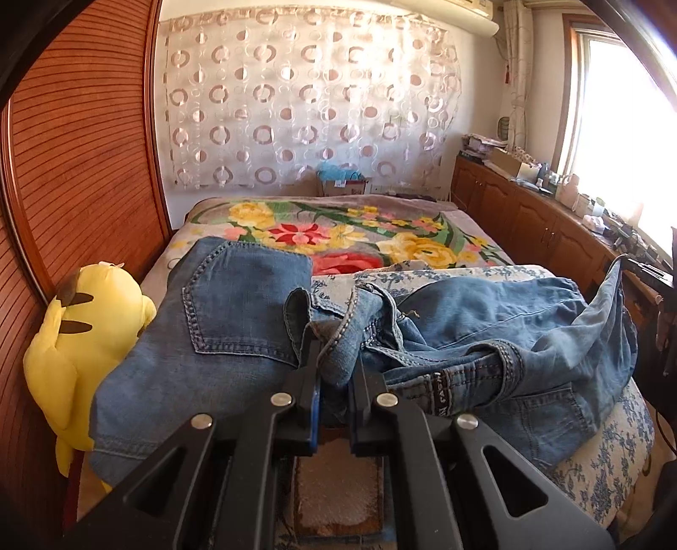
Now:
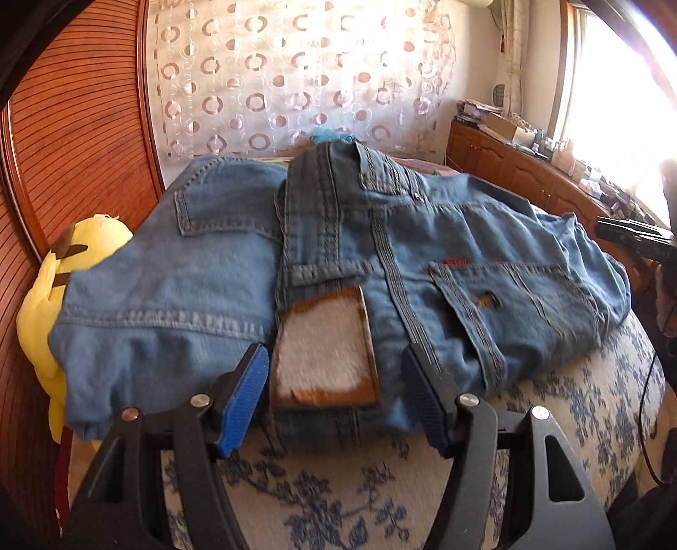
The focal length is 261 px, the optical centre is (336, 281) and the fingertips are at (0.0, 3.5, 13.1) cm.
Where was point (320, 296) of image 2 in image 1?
[334, 433]
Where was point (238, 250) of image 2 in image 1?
[254, 380]
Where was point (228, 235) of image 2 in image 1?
[242, 360]
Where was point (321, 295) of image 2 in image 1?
[334, 430]
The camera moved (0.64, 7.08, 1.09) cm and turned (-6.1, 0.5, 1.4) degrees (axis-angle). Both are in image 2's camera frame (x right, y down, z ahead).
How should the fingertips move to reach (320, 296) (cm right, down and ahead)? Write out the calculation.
In image 1: (334, 433)
Lens distortion: too large to triangulate
Estimated depth ≈ 16.2 cm
Right of the camera = (x − centre x) × depth ÷ focal length = (320 − 336) × 16.2 ÷ 261 = -1.0 cm
Down from the camera = (y − centre y) × depth ÷ focal length = (296 − 281) × 16.2 ÷ 261 = 0.9 cm
Offset = (right, down, depth) − fingertips = (-1.0, 0.9, 16.2) − (0.0, 3.5, 13.1) = (-1.0, -2.6, 3.1) cm
Would the fingertips close on that exact spot? no
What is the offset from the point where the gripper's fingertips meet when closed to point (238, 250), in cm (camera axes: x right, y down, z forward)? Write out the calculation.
In image 1: (254, 380)
Lens distortion: too large to triangulate
Estimated depth ≈ 15.8 cm
Right of the camera ≈ -6.3 cm
Down from the camera ≈ -2.0 cm
Offset = (right, down, depth) − fingertips = (-6.3, -2.0, 15.8) − (0.0, 3.5, 13.1) = (-6.3, -5.5, 2.7) cm
Would the fingertips close on that exact spot? no
